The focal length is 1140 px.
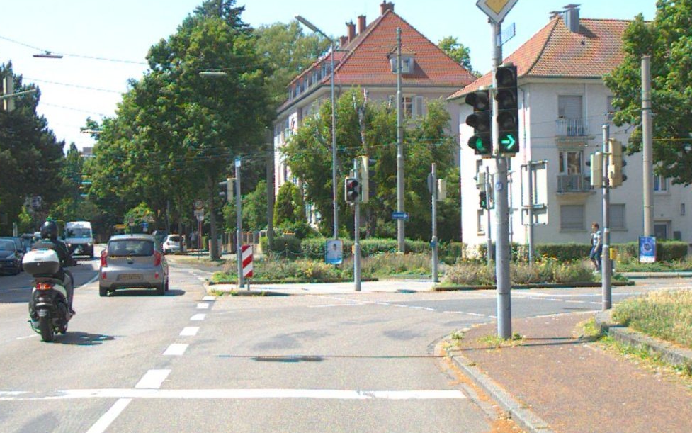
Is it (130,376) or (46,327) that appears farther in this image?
(46,327)

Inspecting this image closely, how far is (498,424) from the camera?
9026 mm

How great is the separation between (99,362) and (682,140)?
4514cm

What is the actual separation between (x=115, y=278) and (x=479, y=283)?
32.4ft

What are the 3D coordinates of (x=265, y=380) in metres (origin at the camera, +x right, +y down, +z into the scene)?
(-0.81, 1.58, 11.56)

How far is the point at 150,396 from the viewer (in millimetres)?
10434

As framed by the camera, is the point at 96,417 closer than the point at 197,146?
Yes

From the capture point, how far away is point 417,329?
17977 millimetres

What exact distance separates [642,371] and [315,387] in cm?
320

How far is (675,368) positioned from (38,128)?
70299 millimetres

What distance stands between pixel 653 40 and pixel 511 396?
4557 centimetres

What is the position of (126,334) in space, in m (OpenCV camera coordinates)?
(-3.27, 1.67, 17.00)

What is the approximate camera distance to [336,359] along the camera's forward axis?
44.2 feet

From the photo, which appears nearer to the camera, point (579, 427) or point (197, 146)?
point (579, 427)

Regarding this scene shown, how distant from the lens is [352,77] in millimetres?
78597

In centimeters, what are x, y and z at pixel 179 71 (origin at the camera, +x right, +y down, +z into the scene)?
(-925, -763, 6354)

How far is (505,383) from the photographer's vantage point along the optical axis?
10945mm

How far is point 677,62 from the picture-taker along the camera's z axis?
51.4 metres

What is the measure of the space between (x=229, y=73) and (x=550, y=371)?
53342 mm

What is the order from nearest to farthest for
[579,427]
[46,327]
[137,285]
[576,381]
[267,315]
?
1. [579,427]
2. [576,381]
3. [46,327]
4. [267,315]
5. [137,285]

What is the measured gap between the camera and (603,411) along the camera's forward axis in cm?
910

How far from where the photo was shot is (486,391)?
10.9m

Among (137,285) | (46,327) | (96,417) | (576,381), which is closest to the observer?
(96,417)
